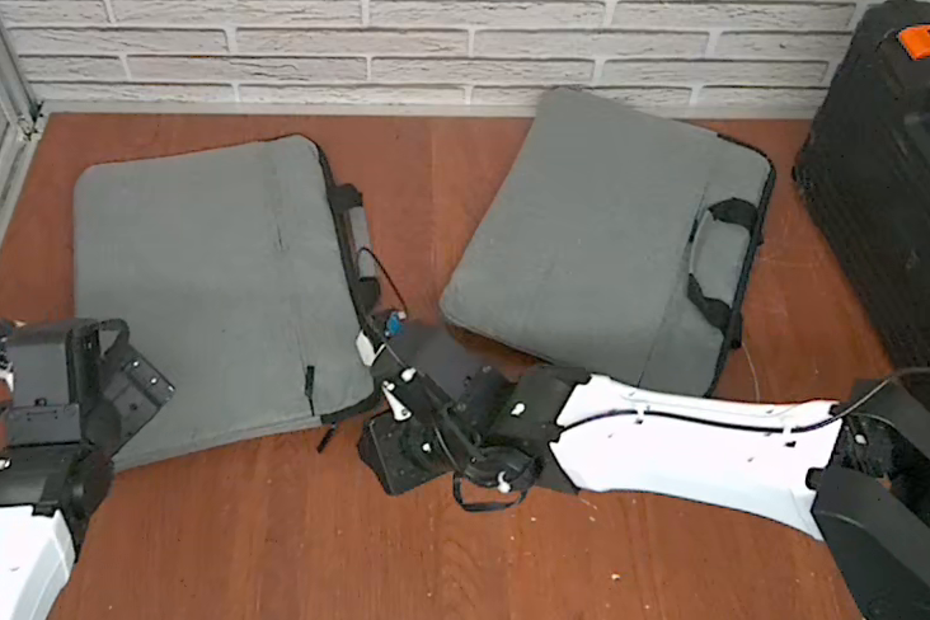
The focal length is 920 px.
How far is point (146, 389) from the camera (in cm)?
77.0
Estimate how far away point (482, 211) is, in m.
1.094
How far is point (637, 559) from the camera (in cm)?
86.7
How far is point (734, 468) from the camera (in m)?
0.519
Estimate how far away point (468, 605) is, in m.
0.841
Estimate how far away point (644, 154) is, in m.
1.161
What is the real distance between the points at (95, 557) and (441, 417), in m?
0.412
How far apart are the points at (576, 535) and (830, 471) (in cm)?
43.6
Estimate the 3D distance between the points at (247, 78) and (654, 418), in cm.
82.5
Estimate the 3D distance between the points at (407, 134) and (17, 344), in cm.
66.7
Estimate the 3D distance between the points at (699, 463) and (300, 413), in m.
0.485
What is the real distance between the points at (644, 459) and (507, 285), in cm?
46.5
